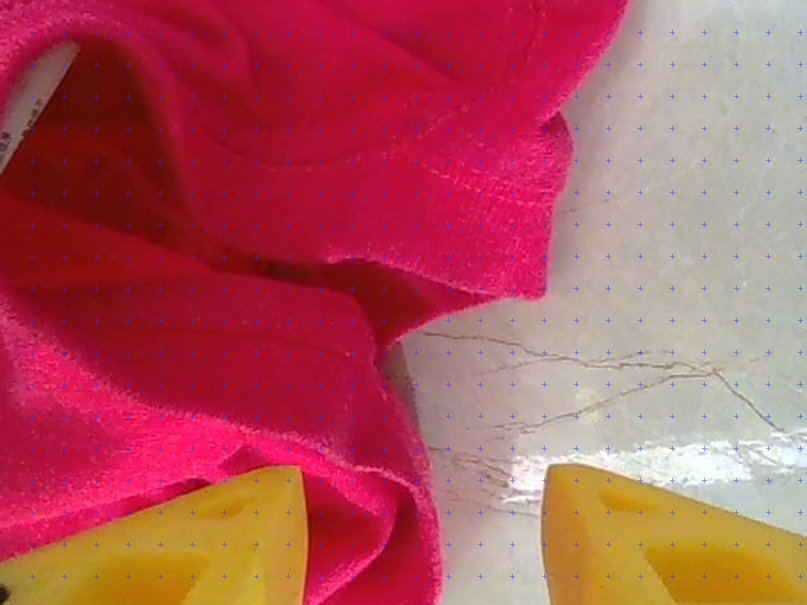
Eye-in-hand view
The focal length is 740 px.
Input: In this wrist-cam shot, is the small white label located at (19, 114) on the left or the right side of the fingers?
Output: Going by the photo, left.
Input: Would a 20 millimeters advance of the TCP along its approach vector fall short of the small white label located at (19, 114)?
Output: yes
